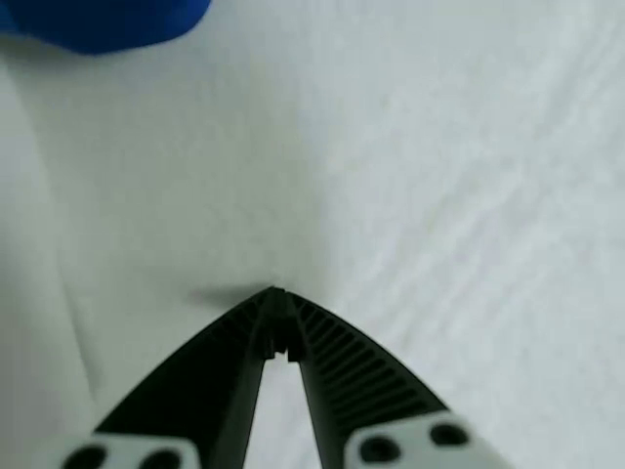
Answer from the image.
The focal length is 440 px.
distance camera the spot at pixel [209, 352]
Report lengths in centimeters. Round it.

10 cm.

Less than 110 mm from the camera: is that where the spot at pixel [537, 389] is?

No.

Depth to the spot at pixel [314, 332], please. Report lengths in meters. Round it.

0.11 m.

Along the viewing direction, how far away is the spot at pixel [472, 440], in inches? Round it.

3 in.

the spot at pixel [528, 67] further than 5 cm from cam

Yes.

